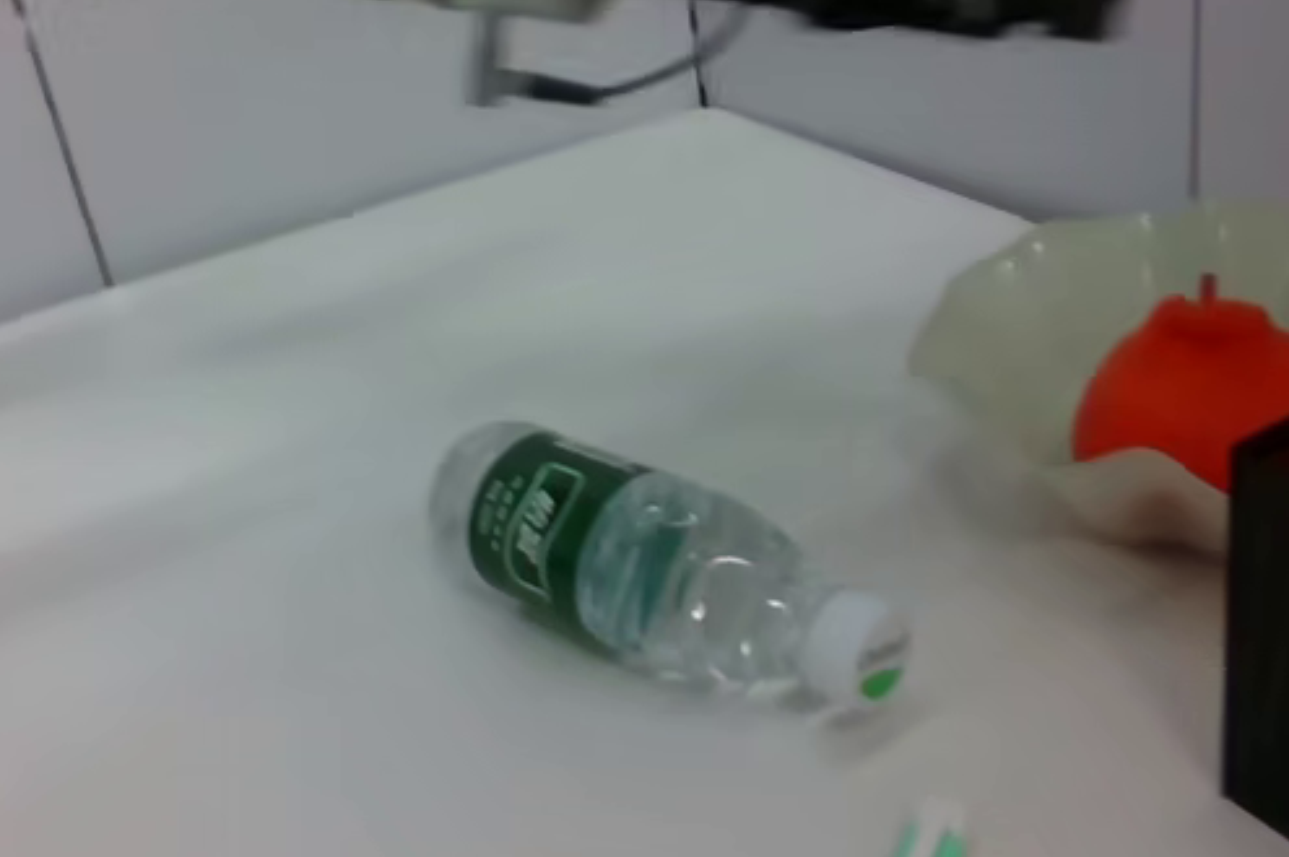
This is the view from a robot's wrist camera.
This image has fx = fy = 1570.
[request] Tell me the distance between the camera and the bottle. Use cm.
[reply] 48.3 centimeters
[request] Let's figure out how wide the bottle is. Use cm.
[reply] 6.3 centimeters
